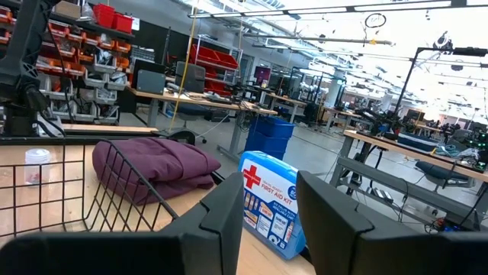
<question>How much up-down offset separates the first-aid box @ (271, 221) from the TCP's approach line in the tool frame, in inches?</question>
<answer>Looks like 8 in down.</answer>
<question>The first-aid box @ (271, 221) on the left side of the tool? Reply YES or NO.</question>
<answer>NO</answer>
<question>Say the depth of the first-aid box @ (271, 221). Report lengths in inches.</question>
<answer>I'd say 16 in.</answer>
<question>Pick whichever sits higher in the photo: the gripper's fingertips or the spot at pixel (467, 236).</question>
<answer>The gripper's fingertips are higher in the photo.</answer>
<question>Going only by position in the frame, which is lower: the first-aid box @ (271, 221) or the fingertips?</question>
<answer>The first-aid box @ (271, 221) is lower in the frame.</answer>
